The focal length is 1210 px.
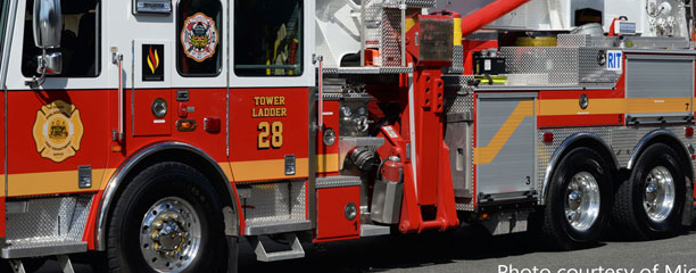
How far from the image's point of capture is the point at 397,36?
10976 millimetres

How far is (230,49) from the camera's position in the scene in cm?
942

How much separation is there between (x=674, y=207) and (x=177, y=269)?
6.57m

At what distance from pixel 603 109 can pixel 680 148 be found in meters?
1.48

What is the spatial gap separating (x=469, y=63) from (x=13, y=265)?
526 cm

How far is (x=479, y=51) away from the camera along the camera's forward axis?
12122 mm

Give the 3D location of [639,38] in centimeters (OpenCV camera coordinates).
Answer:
(318, -107, 1331)

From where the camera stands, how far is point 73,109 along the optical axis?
8.48 metres

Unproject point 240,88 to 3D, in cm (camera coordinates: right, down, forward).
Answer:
(-85, -38, 950)

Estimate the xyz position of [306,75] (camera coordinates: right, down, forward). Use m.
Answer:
(-0.34, -0.50, 9.99)

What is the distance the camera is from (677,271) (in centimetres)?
1085

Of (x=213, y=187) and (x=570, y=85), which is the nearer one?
(x=213, y=187)

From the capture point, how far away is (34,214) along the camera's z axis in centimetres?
836

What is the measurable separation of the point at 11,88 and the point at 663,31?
8.99 m

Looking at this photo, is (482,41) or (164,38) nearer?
(164,38)

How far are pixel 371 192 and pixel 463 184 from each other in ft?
3.03

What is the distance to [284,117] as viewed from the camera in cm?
985

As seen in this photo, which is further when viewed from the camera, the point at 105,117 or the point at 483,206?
the point at 483,206

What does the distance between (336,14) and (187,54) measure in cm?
230

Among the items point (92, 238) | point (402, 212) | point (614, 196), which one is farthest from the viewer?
point (614, 196)

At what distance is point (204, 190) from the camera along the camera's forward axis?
9183mm

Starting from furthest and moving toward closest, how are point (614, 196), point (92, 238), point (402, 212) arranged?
point (614, 196), point (402, 212), point (92, 238)

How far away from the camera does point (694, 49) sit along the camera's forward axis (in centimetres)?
1372
